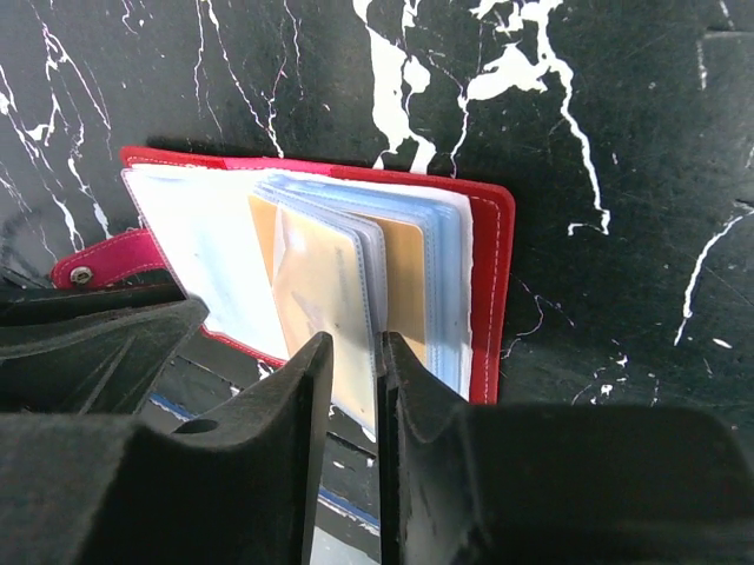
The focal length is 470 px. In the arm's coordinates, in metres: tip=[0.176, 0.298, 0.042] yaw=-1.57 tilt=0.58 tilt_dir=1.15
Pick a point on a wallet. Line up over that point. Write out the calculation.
Wallet: at (295, 250)
Going straight down, the gripper lands at: (358, 332)
Gap right in the image ≈ -0.027 m
Gap up in the image ≈ 0.021 m
Image right, in the arm's axes = (cos(yaw), sin(yaw)) = (cos(-1.57), sin(-1.57)) = (0.001, -1.000)
Image up, in the arm's axes = (-sin(yaw), cos(yaw)) = (1.000, 0.001)
Move = gap right × image right + gap up × image up = -0.027 × (0.001, -1.000) + 0.021 × (1.000, 0.001) = (0.021, 0.027) m
Target = tip + move = (0.176, 0.298) + (0.021, 0.027) = (0.197, 0.325) m
Distance to move = √(0.021² + 0.027²) = 0.034 m
Lined up before moving (within 0.02 m)? 0.034 ≥ 0.02, so no
